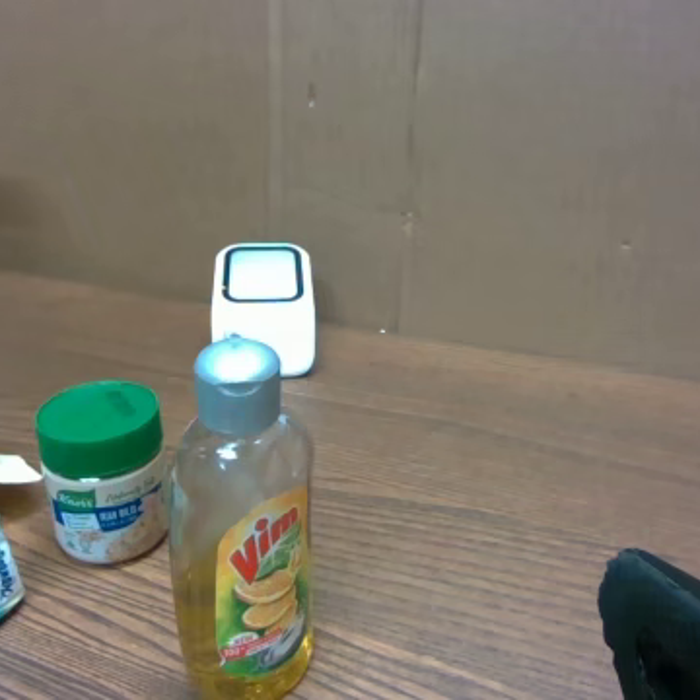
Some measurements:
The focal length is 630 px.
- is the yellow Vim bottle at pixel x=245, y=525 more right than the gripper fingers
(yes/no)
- No.
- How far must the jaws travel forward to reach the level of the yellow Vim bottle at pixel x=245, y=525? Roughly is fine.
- Approximately 11 centimetres.
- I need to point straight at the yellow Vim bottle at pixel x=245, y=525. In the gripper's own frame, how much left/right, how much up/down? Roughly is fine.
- Left 2 centimetres and down 8 centimetres.
